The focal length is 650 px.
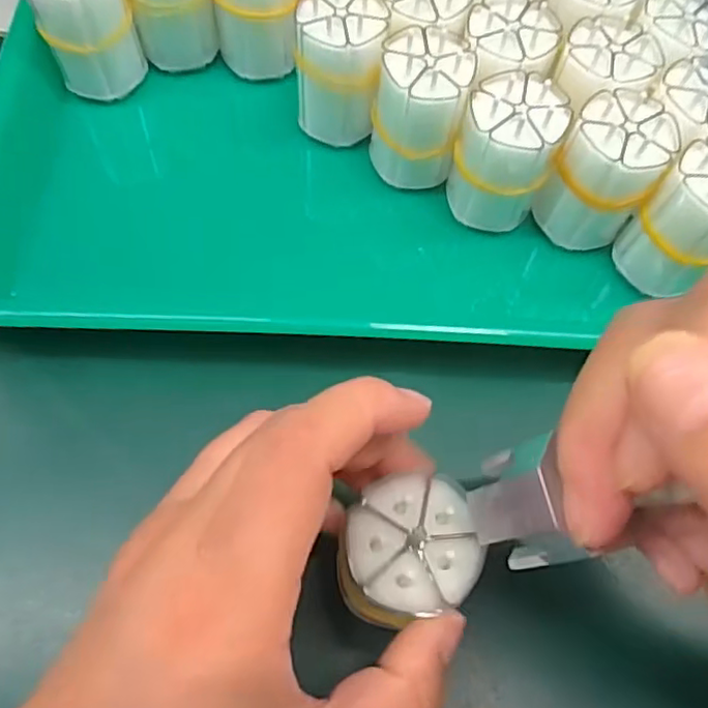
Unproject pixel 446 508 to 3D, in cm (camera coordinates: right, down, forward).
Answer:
(2.7, 4.5, 18.7)

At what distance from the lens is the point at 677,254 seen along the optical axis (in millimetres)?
257

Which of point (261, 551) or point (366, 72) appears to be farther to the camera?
point (366, 72)

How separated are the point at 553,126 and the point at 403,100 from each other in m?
0.058

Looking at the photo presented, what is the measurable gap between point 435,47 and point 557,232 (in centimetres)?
9.4

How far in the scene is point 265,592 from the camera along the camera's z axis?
0.449 feet

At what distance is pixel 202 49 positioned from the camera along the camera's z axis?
0.318 m

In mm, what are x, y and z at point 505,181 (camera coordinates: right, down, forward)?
(60, -68, 258)

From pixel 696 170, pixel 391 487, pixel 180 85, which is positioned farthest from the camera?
pixel 180 85

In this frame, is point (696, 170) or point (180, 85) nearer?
point (696, 170)

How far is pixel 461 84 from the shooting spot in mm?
252

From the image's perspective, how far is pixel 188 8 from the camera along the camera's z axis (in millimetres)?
298

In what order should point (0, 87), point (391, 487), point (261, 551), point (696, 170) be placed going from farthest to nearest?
point (0, 87) > point (696, 170) > point (391, 487) > point (261, 551)

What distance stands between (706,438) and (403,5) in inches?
9.19

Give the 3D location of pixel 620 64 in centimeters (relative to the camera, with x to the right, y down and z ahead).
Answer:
(10.7, -11.6, 26.0)

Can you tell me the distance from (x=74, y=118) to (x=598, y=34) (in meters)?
0.239

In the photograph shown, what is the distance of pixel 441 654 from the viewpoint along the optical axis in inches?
6.63

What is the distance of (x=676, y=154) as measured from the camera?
24.2 cm

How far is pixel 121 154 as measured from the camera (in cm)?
33.1

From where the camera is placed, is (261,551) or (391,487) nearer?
(261,551)

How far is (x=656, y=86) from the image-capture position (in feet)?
0.839

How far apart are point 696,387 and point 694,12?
247mm

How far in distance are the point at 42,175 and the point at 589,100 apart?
0.774ft
